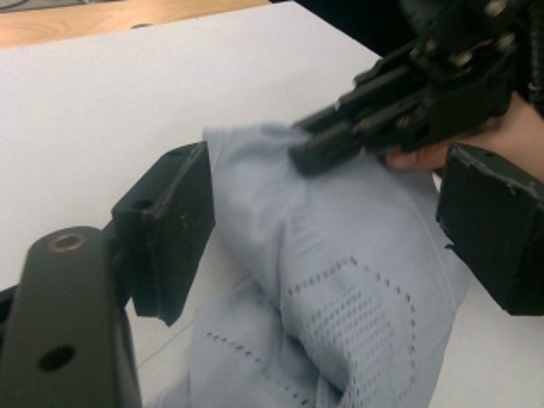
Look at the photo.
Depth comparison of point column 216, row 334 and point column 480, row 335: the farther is point column 480, row 335.
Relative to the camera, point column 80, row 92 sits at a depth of 33 cm.
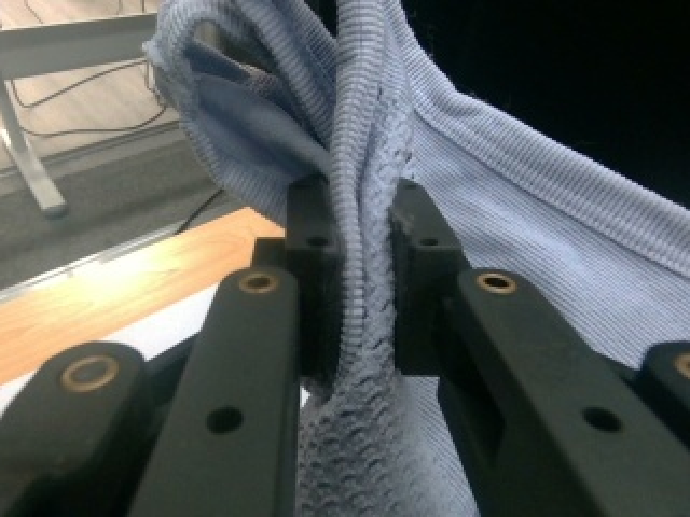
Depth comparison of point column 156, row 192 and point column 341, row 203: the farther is point column 156, row 192.
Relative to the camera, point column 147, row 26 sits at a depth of 162 cm.
